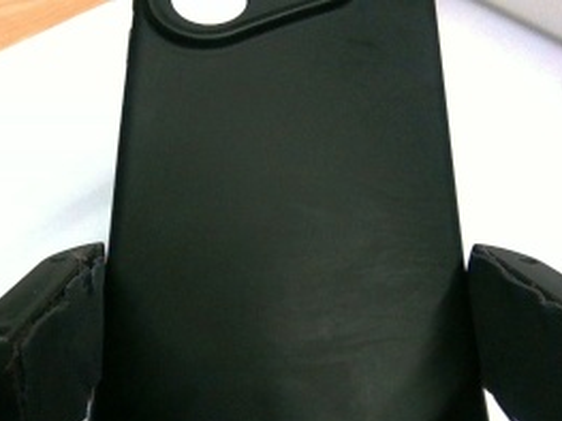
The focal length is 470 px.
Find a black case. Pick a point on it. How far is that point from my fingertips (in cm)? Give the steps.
Where the fingertips would meet: at (281, 287), depth ≈ 11.4 cm
Black case: at (289, 400), depth ≈ 9.0 cm
Ahead = object depth − fingertip depth = 9.0 − 11.4 = -2.4 cm
Right of the fingertips ≈ 0.0 cm
Down from the fingertips ≈ 2.0 cm
Distance = √(ahead² + right² + down²) = √((-2.4)² + 0.0² + 2.0²) = 3.1 cm
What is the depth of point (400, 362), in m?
0.09
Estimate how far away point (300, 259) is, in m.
0.10
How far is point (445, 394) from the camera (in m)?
0.09
